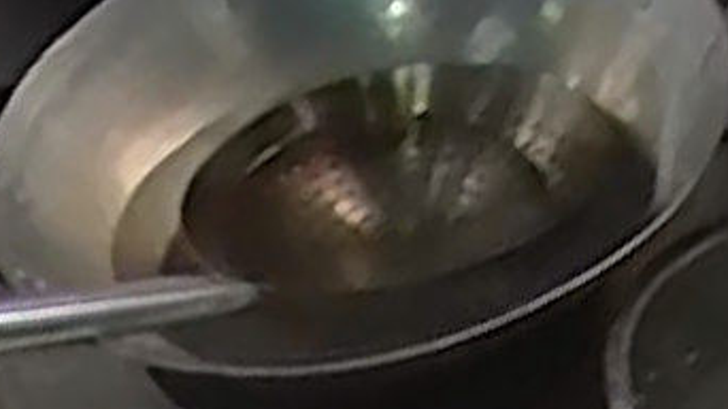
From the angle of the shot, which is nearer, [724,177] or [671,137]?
[671,137]

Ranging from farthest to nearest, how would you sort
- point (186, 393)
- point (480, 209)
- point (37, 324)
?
point (480, 209)
point (186, 393)
point (37, 324)

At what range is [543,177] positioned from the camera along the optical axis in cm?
110.5

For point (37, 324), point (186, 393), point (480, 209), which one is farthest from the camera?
point (480, 209)

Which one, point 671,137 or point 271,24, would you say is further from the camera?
point 271,24

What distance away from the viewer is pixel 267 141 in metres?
1.15

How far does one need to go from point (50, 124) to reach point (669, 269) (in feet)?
1.47

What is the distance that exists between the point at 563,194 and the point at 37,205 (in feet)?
1.16

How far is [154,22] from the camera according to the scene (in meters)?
1.19

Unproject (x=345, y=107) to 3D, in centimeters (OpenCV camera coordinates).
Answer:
(-1.3, -6.8, 115.2)

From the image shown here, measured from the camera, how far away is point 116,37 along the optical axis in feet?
3.86

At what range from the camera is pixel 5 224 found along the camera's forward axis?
1097 millimetres

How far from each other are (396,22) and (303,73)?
10.9 cm

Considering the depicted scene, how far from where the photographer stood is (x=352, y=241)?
1155 mm

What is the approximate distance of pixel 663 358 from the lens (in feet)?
3.25

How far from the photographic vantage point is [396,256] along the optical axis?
45.68 inches

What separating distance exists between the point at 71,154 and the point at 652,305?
41.8cm

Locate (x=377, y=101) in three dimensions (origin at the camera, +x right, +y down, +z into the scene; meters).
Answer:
(0.010, -0.073, 1.154)

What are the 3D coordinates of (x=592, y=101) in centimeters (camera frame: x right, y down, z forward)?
(15.4, -6.9, 109.0)

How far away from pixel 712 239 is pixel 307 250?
0.994ft

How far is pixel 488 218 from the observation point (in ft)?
3.70

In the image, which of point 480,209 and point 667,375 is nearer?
point 667,375

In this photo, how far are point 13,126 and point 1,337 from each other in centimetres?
28.2
